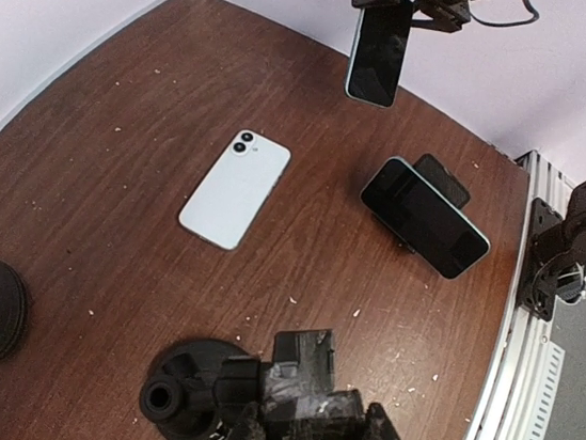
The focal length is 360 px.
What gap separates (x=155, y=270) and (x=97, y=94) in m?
0.270

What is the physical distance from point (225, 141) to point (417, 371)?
344 mm

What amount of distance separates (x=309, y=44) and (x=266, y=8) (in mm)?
169

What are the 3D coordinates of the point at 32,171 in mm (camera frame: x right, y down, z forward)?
(-320, -63, 361)

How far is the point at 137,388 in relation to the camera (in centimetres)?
29.1

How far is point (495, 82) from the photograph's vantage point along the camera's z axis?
0.500m

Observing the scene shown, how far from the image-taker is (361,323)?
0.359 meters

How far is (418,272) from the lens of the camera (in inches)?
15.63

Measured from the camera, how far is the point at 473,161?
0.497 metres

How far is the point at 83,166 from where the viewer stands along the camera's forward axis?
0.378 metres

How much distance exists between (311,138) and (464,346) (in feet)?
1.043

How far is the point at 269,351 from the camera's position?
33.1cm

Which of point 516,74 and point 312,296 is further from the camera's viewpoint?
point 516,74

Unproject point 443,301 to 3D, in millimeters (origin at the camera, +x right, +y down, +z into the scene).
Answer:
(176, 95, 387)

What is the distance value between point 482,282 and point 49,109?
62.1cm

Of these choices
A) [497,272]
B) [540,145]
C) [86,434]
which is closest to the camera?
[86,434]

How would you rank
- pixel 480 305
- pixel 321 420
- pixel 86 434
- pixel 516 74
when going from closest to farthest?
pixel 321 420 < pixel 86 434 < pixel 480 305 < pixel 516 74

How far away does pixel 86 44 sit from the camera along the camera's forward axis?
1.554 ft

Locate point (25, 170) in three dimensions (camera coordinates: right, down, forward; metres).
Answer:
(-0.333, -0.065, 0.360)

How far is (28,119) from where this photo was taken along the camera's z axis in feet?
1.284

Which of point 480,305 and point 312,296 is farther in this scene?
point 480,305

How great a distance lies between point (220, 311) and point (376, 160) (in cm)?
27.1

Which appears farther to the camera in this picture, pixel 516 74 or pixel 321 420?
pixel 516 74
